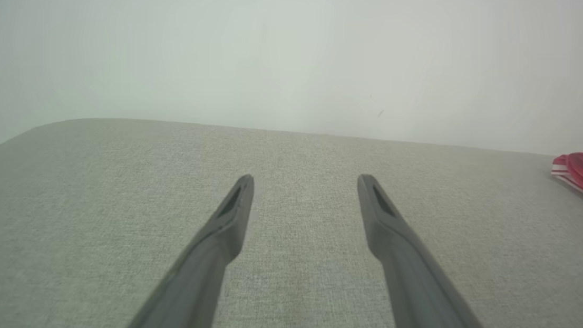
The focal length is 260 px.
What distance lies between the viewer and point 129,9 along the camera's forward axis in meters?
0.455

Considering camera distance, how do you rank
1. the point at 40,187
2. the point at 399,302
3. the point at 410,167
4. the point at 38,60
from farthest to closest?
the point at 38,60
the point at 410,167
the point at 40,187
the point at 399,302

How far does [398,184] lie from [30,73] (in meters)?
0.693

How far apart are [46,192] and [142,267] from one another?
0.146 metres

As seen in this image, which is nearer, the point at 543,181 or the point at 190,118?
the point at 543,181

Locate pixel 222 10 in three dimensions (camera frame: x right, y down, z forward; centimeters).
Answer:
(-12.3, -27.6, 46.8)

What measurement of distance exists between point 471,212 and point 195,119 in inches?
20.73

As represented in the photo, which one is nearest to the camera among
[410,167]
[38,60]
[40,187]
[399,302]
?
[399,302]

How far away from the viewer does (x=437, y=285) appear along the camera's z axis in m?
0.058

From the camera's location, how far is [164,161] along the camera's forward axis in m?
0.294

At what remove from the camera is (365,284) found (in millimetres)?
184

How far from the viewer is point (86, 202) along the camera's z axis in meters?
0.229

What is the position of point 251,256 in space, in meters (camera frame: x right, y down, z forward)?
(-0.030, 0.072, 0.195)

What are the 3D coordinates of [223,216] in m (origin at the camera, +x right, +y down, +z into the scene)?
(-0.022, 0.018, 0.085)

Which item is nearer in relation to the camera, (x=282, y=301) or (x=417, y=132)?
(x=282, y=301)

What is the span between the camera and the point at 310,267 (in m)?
0.192

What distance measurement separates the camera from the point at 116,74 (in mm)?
507

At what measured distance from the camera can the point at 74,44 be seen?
47.4 centimetres

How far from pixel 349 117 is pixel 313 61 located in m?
0.151

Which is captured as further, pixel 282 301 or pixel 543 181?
pixel 543 181

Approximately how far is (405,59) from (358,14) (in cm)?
13.8

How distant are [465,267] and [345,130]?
1.429ft

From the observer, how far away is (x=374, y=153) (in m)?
0.373
